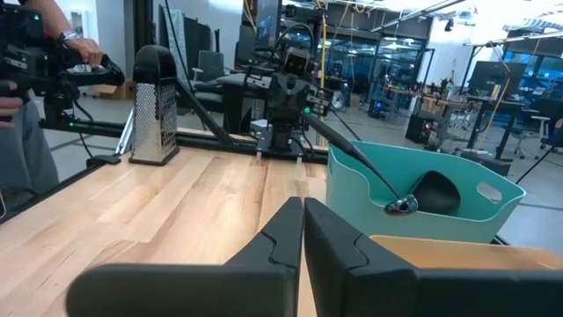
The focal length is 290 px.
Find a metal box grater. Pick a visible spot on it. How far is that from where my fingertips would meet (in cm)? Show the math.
Where the fingertips would meet: pixel (306, 208), depth ≈ 10.9 cm
Metal box grater: pixel (157, 105), depth ≈ 58.7 cm
Forward = object depth - fingertip depth = 58.7 - 10.9 = 47.8 cm
Right of the fingertips ≈ -26.0 cm
Down from the fingertips ≈ -13.2 cm
Straight-line distance = sqrt(forward^2 + right^2 + down^2) = sqrt(47.8^2 + (-26.0)^2 + (-13.2)^2) = 56.0 cm
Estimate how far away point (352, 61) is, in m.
6.10
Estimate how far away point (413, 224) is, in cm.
40.1
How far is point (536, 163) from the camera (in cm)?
461.4
